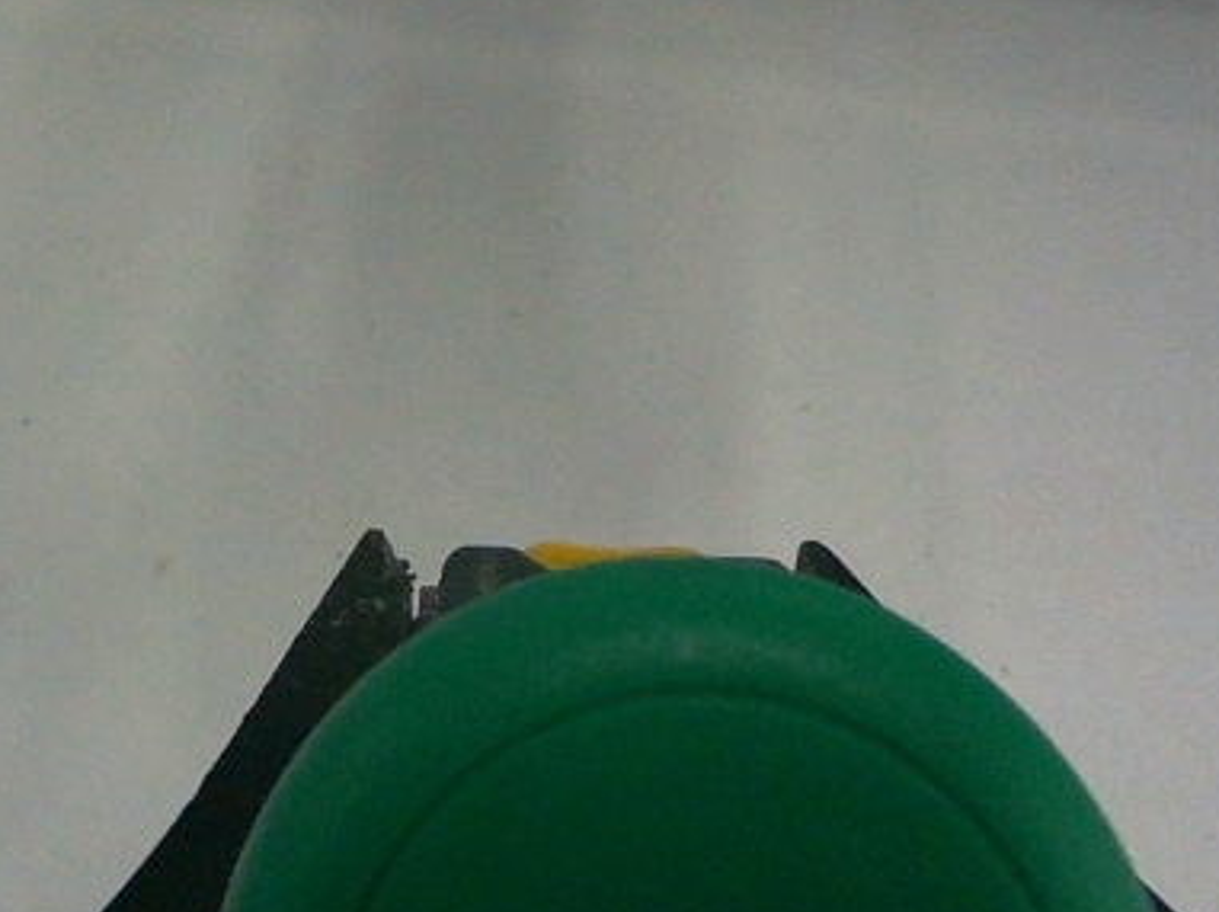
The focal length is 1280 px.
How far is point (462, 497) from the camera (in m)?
0.26
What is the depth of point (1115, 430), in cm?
26.8
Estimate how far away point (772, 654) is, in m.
0.07
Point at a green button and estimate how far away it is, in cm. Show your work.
Position in the image: (692, 824)
Edges: (270, 793), (1089, 793)
Span in pixels = 1089 - 270 = 819 px
True span ≈ 4.2 cm
Depth = focal length * true span / span in pixels = 1280 * 4.2 / 819 = 6.6 cm
